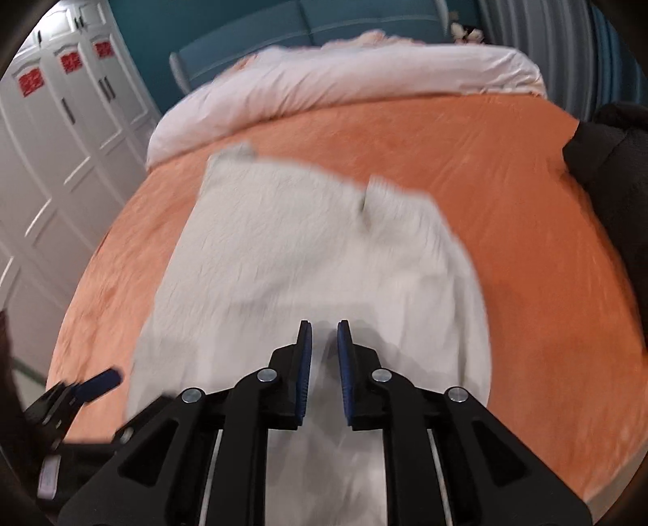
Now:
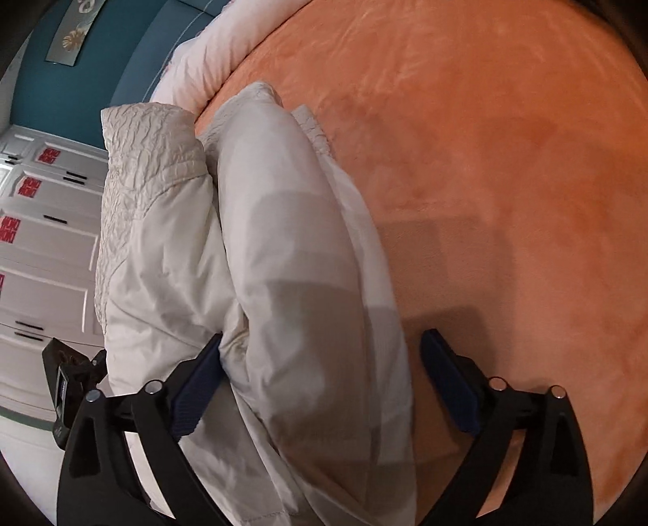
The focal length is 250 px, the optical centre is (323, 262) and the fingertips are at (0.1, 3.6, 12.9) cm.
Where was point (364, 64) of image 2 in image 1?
[463, 211]
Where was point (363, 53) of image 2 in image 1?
[463, 200]
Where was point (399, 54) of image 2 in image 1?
[483, 221]
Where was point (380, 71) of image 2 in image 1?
[471, 227]
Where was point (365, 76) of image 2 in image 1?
[461, 223]
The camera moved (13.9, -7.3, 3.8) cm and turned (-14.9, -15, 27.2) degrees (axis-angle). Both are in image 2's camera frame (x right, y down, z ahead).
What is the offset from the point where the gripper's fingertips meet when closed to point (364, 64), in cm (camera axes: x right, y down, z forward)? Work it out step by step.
Match in image 1: (463, 211)
Lens distortion: too large to triangulate
Depth ≈ 16.5 cm
Right of the camera ≈ 3.6 cm
Down from the camera ≈ -17.4 cm
From the fingertips = (right, down, depth) - fingertips = (3.6, -17.4, 16.5) - (0.1, 3.6, 12.9) = (3.5, -21.0, 3.6) cm
Would the fingertips close on that exact spot? no
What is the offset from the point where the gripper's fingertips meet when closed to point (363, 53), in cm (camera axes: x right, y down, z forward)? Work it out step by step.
Match in image 1: (463, 200)
Lens distortion: too large to triangulate
Depth ≈ 17.1 cm
Right of the camera ≈ 3.7 cm
Down from the camera ≈ -19.8 cm
From the fingertips = (right, down, depth) - fingertips = (3.7, -19.8, 17.1) - (0.1, 3.6, 12.9) = (3.6, -23.4, 4.2) cm
Would the fingertips close on that exact spot? no
